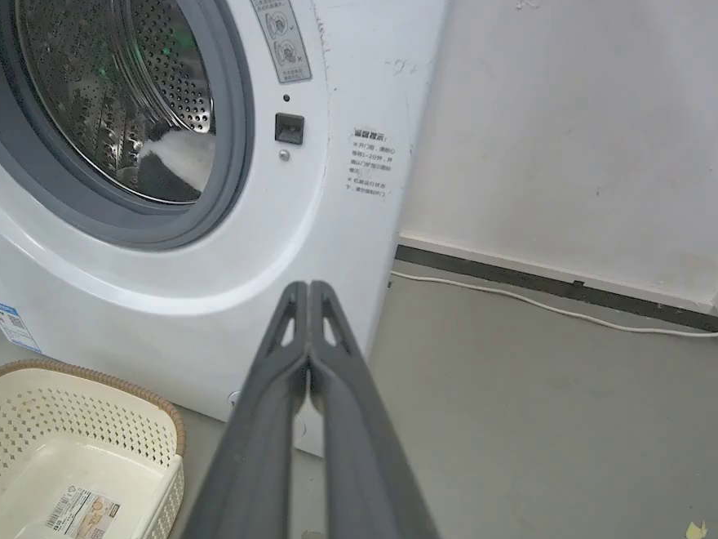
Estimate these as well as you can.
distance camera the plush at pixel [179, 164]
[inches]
approximately 19.6 in

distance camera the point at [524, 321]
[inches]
approximately 34.2 in

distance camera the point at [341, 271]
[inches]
approximately 13.6 in

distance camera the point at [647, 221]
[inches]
approximately 31.8 in

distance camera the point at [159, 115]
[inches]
approximately 18.9 in

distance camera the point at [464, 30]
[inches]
approximately 27.3 in

